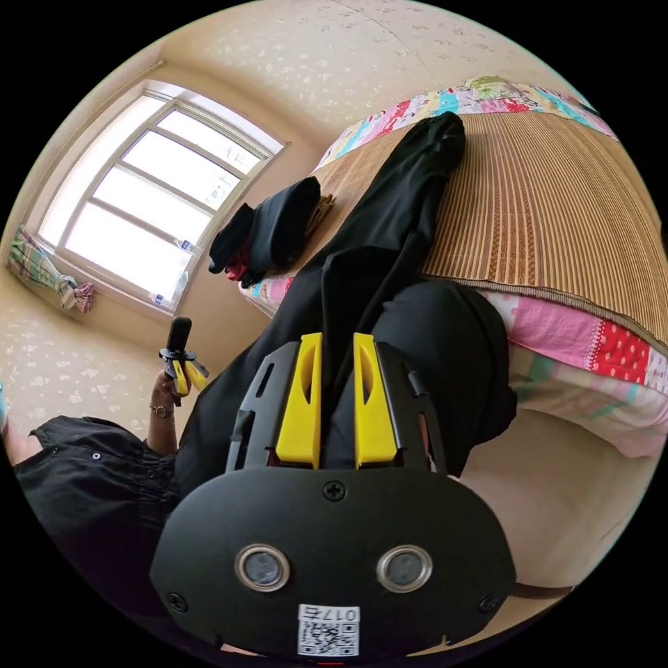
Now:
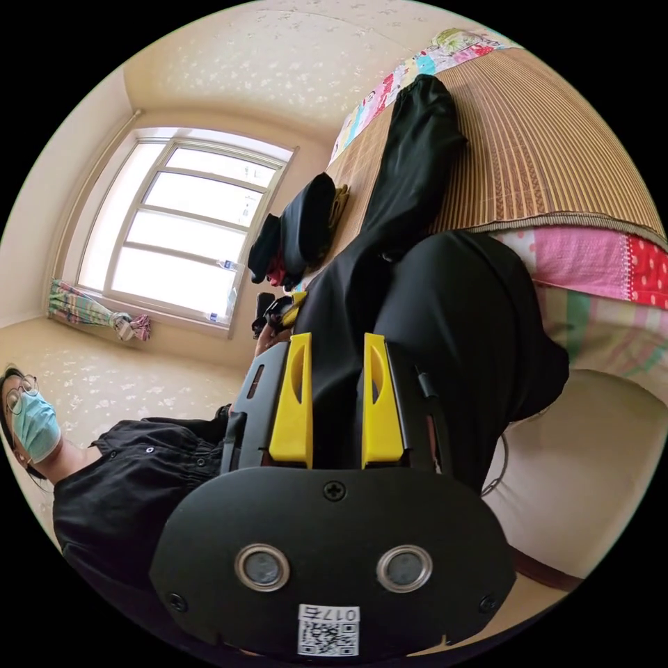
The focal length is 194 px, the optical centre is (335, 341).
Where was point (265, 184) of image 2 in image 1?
[245, 171]
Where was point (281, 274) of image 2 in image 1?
[242, 269]
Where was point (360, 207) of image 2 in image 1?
[339, 221]
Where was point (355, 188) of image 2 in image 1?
[341, 201]
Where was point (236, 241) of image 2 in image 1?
[200, 222]
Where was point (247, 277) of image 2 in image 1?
[203, 263]
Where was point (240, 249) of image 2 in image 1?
[202, 231]
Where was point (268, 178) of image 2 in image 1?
[250, 165]
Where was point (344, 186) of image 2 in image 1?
[329, 195]
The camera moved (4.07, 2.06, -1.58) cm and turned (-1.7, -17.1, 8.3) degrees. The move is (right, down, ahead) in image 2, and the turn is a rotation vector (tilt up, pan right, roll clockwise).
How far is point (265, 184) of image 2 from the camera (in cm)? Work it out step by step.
Match in image 1: (245, 171)
Lens distortion: too large to triangulate
Depth ≈ 144.0 cm
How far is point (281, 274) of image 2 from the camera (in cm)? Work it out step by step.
Match in image 1: (242, 269)
Lens distortion: too large to triangulate
Depth ≈ 81.0 cm
